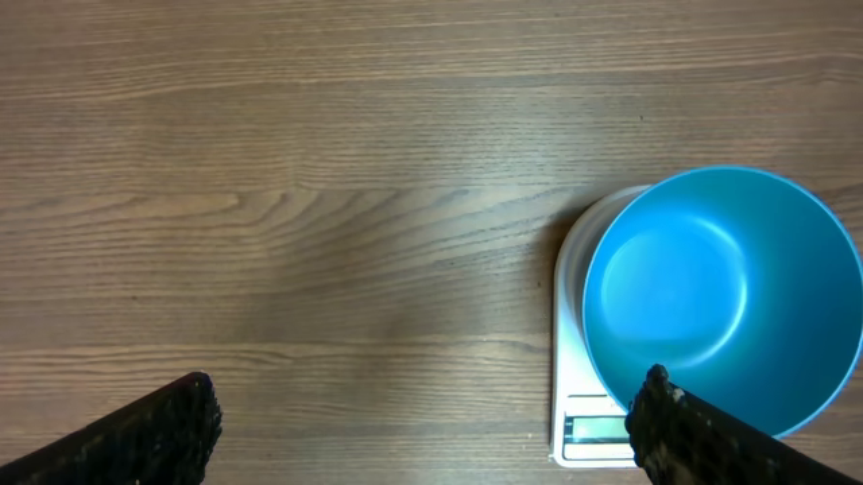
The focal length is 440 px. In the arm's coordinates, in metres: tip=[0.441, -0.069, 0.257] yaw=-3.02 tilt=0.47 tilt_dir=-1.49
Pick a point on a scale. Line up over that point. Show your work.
Scale: pixel (588, 431)
Where the gripper would land: (425, 288)
Offset right in the image ~ 0.129 m
Offset up in the image ~ -0.110 m
Image right, in the arm's axes = (cos(yaw), sin(yaw)) = (cos(-3.02), sin(-3.02)) = (-0.993, -0.121)
Image up, in the arm's axes = (-sin(yaw), cos(yaw)) = (0.121, -0.993)
Move = offset right * image right + offset up * image up = 0.129 * (-0.993, -0.121) + (-0.110) * (0.121, -0.993) = (-0.141, 0.094) m
Target = tip + move = (0.441, -0.069) + (-0.141, 0.094) = (0.300, 0.025) m
Distance to move = sqrt((-0.141)**2 + 0.094**2) = 0.169 m
Lined up already (within 0.02 m)? 0.169 >= 0.02, so no
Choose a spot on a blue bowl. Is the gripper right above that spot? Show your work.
Blue bowl: pixel (723, 287)
Where the gripper would land: (425, 288)
Offset right in the image ~ 0.220 m
Offset up in the image ~ 0.005 m
Image right, in the arm's axes = (cos(yaw), sin(yaw)) = (cos(-3.02), sin(-3.02)) = (-0.993, -0.121)
Image up, in the arm's axes = (-sin(yaw), cos(yaw)) = (0.121, -0.993)
Move = offset right * image right + offset up * image up = 0.220 * (-0.993, -0.121) + 0.005 * (0.121, -0.993) = (-0.218, -0.032) m
Target = tip + move = (0.441, -0.069) + (-0.218, -0.032) = (0.223, -0.101) m
Distance to move = sqrt((-0.218)**2 + (-0.032)**2) = 0.220 m
Lined up (within 0.02 m)? 0.220 >= 0.02, so no
